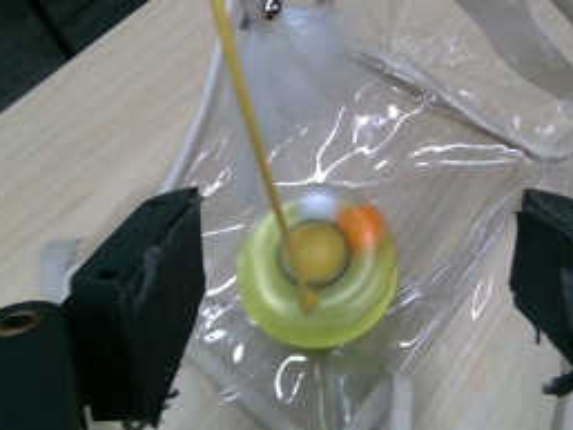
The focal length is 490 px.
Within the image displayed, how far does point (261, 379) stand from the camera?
276 mm

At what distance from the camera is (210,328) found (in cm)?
29.0

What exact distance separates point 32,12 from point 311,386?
1.524 m

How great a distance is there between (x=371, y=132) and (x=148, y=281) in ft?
0.957

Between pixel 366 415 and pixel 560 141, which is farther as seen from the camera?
pixel 560 141

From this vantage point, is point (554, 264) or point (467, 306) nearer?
point (554, 264)

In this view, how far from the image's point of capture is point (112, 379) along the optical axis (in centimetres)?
7.2

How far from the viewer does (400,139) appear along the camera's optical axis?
1.117 feet

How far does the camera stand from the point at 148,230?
3.31 inches

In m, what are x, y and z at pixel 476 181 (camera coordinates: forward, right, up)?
(0.320, 0.128, 0.023)

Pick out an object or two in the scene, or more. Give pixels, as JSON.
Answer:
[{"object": "thin yellow stick", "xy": [246, 96]}, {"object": "yellow ring toy", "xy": [317, 286]}]

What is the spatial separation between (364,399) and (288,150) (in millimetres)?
173

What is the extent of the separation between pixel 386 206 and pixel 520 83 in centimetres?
14.6

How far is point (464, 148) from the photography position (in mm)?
331

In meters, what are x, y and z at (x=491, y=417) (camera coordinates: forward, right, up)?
(0.258, 0.111, -0.110)

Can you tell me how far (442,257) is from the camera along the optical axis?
30.0cm

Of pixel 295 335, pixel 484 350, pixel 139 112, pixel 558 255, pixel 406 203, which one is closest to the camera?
pixel 558 255

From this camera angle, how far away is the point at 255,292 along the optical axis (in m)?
0.250
